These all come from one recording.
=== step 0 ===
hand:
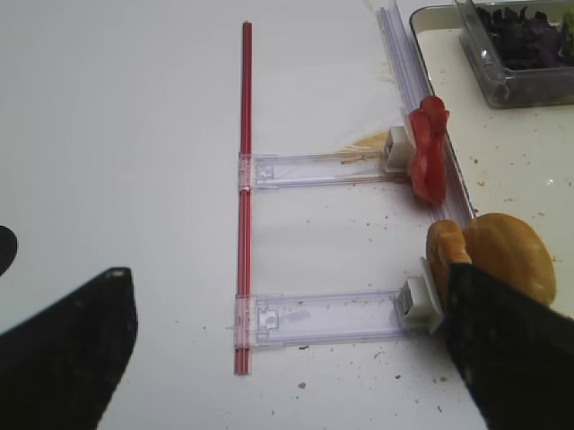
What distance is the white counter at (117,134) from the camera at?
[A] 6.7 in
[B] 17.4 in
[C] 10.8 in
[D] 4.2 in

B

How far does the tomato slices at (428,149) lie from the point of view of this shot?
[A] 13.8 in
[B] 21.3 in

A

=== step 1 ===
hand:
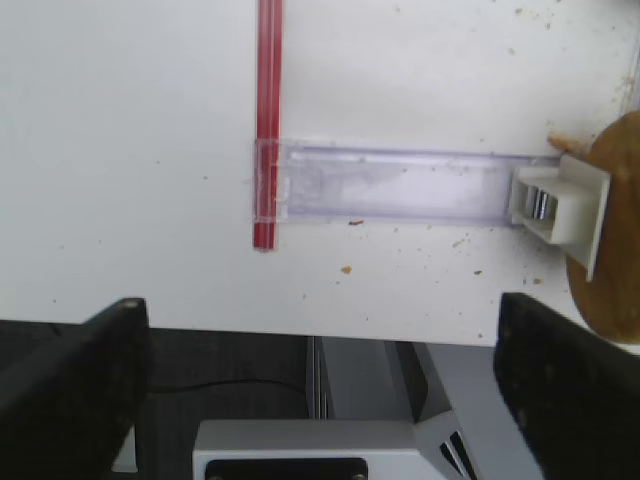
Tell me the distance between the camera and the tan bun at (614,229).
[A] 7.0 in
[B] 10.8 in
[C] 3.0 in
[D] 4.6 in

A

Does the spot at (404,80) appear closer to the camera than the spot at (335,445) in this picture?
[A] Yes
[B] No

A

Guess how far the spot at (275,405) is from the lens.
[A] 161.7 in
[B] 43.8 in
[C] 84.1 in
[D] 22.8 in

B

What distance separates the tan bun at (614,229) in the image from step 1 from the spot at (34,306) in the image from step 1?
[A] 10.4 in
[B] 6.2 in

A

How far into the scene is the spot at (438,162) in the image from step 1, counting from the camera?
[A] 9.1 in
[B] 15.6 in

A

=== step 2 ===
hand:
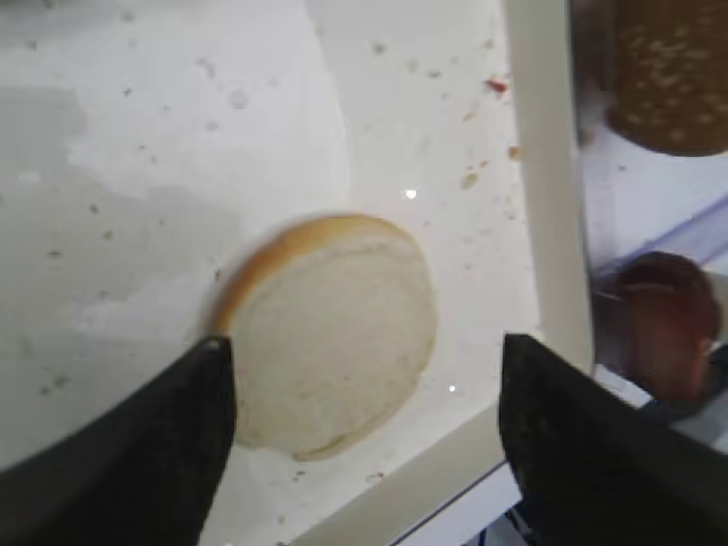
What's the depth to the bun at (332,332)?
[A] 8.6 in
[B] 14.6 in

A

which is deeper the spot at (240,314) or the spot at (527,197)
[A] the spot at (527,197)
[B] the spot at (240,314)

A

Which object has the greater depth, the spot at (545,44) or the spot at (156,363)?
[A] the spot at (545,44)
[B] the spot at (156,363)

A

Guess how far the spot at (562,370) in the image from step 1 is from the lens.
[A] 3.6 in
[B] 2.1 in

A

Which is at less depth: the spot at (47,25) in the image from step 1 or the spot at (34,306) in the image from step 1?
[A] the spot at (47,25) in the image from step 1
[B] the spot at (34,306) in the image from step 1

A

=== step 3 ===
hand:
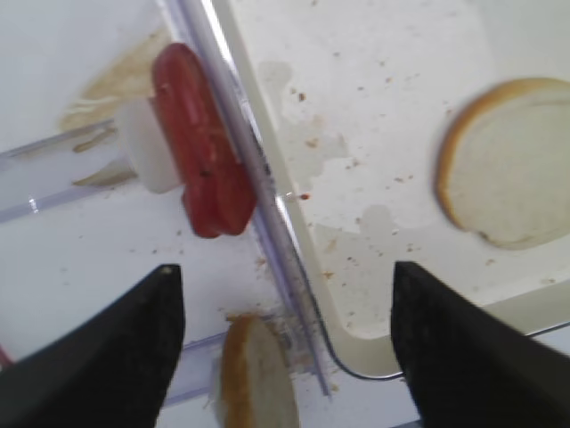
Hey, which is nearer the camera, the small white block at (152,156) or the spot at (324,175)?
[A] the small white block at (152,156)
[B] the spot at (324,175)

A

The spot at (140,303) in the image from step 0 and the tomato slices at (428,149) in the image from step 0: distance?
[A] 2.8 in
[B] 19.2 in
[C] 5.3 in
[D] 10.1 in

D

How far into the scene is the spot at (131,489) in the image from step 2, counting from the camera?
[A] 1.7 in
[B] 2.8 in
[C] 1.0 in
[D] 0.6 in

B

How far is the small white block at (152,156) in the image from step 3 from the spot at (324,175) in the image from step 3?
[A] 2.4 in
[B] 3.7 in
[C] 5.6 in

B

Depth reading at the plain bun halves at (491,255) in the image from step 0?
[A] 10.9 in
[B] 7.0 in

A

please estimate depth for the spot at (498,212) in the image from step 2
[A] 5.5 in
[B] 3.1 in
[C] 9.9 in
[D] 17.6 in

C

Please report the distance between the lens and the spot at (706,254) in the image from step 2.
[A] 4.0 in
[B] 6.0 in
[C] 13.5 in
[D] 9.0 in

C

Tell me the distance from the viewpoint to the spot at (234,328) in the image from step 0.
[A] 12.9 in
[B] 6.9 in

A

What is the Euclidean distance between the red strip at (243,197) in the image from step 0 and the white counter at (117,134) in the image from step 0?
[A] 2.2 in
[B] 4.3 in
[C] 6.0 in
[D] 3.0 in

C

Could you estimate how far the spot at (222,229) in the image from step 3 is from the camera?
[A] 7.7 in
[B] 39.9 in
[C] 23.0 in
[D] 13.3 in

A

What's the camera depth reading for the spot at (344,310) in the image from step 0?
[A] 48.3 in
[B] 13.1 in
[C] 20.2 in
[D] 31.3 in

B

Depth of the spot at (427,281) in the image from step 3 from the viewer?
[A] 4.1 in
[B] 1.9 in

A

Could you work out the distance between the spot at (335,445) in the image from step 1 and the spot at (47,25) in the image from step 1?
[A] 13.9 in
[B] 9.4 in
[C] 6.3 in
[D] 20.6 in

B

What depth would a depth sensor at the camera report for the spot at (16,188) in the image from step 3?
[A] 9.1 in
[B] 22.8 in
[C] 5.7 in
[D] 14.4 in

A

